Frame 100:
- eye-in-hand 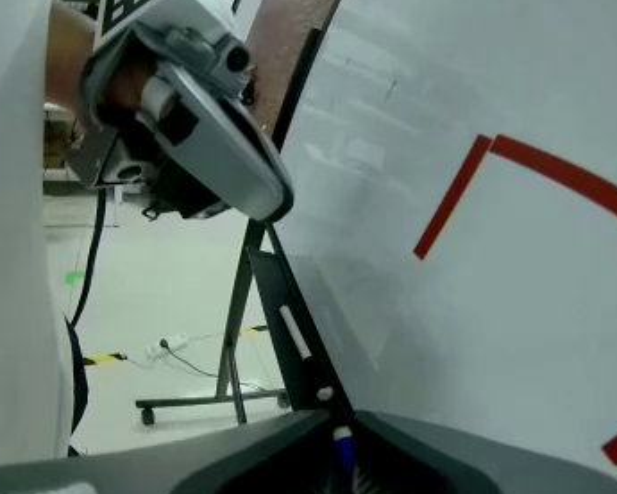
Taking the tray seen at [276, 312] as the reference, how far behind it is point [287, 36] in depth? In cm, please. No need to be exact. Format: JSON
{"value_cm": 333}

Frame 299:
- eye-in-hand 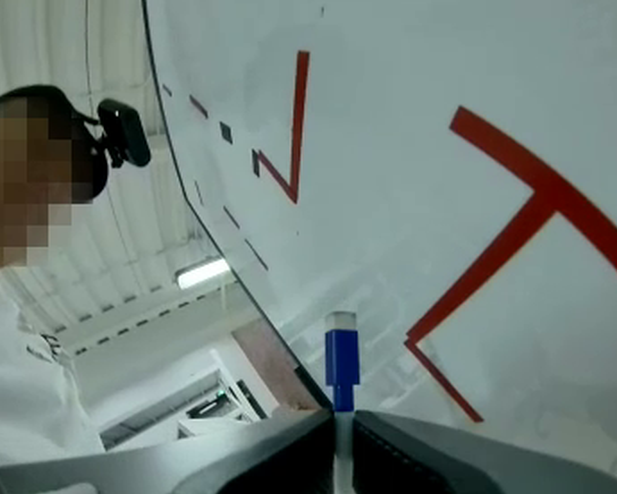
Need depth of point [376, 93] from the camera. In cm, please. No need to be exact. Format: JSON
{"value_cm": 12}

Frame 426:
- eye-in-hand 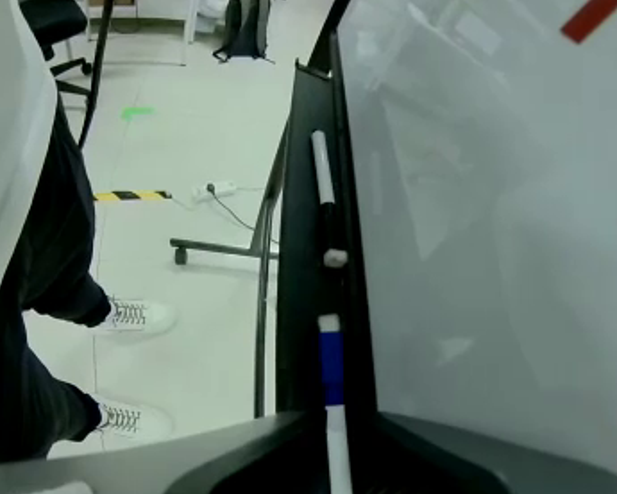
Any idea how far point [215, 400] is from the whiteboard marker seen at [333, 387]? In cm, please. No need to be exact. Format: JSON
{"value_cm": 88}

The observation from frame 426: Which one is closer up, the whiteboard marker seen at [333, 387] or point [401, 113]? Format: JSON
{"value": "whiteboard marker seen at [333, 387]"}

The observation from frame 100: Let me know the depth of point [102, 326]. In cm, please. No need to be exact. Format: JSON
{"value_cm": 104}

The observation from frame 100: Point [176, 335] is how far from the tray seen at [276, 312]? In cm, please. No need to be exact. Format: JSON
{"value_cm": 102}

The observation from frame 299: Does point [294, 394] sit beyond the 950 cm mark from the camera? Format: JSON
{"value": false}

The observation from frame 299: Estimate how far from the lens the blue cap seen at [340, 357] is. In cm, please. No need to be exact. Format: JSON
{"value_cm": 11}

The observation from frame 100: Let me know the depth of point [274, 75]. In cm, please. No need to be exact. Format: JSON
{"value_cm": 384}

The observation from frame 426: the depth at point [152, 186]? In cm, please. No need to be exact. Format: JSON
{"value_cm": 108}

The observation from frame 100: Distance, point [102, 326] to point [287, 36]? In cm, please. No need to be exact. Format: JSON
{"value_cm": 438}

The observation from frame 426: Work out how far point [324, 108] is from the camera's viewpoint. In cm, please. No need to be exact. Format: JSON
{"value_cm": 23}

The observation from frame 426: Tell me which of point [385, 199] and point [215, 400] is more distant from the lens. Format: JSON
{"value": "point [215, 400]"}

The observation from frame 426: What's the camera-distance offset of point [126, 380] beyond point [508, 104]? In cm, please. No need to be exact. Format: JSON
{"value_cm": 69}

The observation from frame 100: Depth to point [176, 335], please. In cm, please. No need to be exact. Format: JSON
{"value_cm": 109}

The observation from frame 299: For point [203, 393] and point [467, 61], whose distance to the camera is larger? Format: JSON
{"value": "point [203, 393]"}

